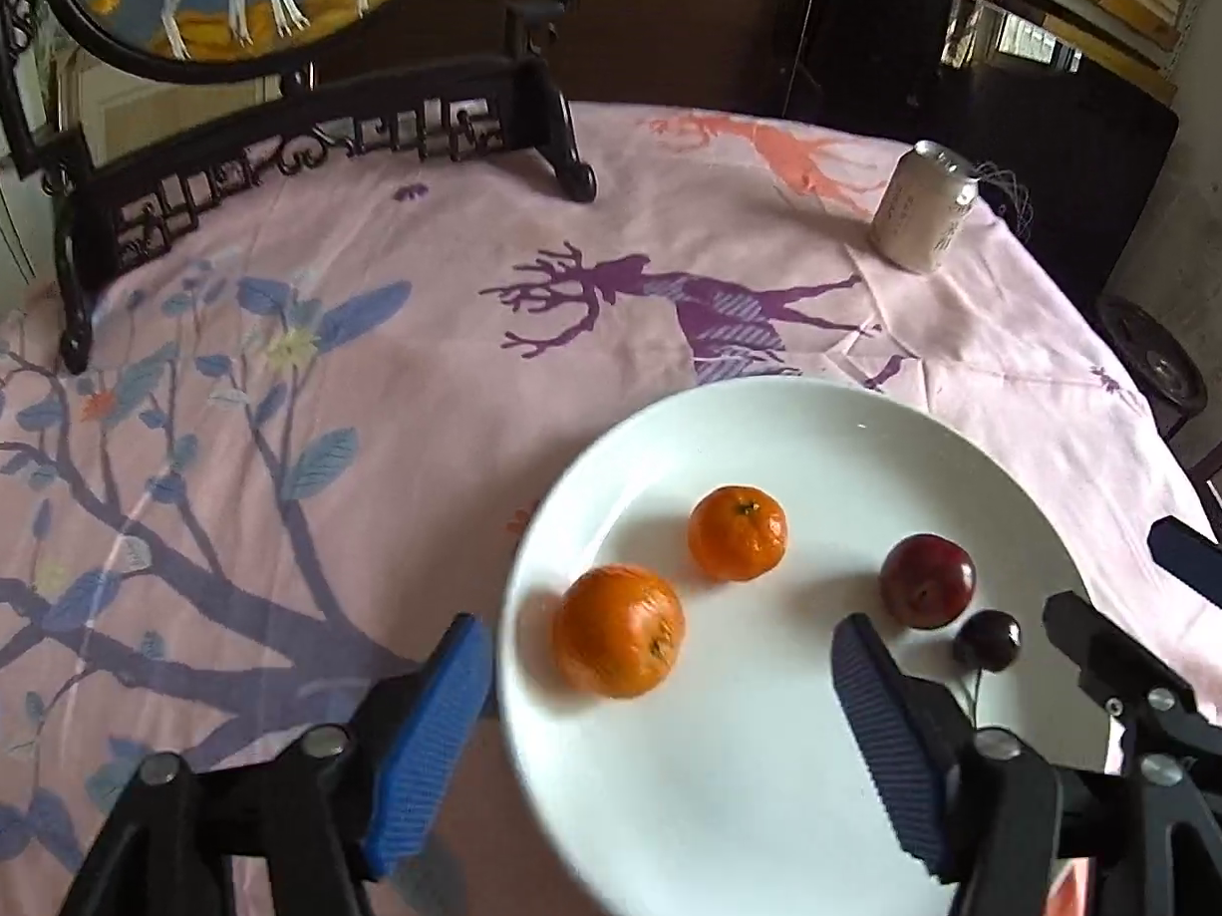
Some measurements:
Measured point to point, the white plate near <716, 807> and the tangerine near <616, 623> are 7.7 cm apart.
Edge to edge, the tangerine near <616, 623> spans 4.2 cm.
In camera coordinates, the tangerine near <616, 623> has a depth of 18.5 cm.
